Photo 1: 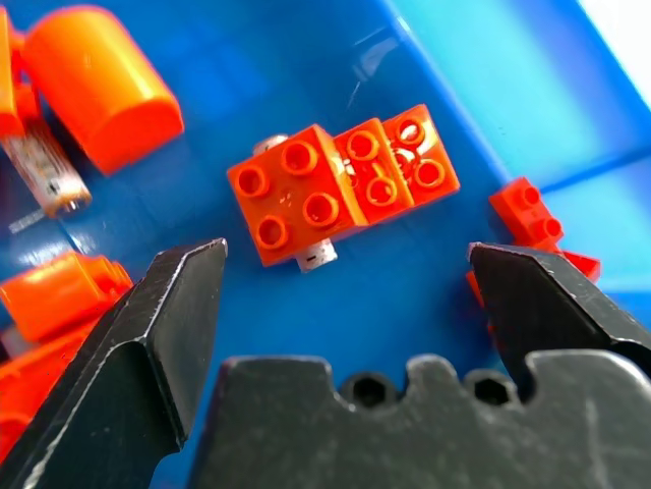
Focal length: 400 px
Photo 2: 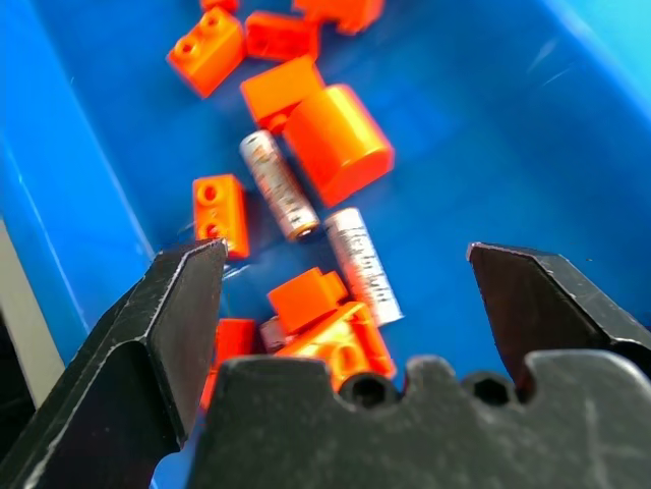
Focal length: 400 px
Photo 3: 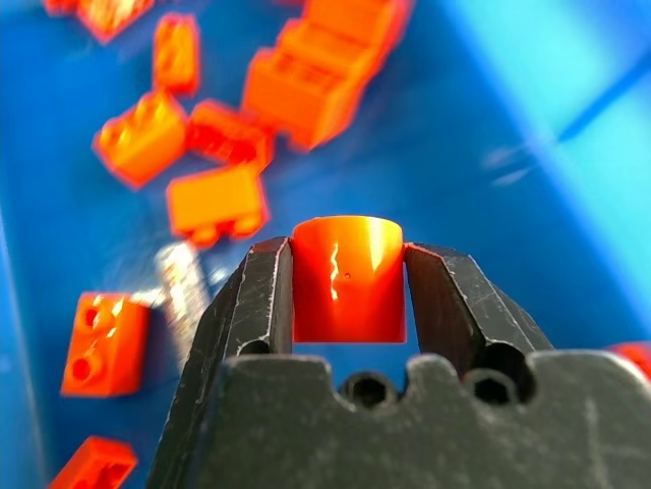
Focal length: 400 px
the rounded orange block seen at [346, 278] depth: 100 millimeters
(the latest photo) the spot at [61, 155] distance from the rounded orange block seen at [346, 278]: 138 millimeters
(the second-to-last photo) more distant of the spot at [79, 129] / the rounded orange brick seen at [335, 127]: The spot at [79, 129]
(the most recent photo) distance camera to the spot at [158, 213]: 156 millimeters
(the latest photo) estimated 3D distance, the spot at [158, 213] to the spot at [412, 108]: 108 millimeters
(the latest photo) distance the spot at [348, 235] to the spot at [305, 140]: 53 millimeters
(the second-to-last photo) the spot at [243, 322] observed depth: 151 millimeters
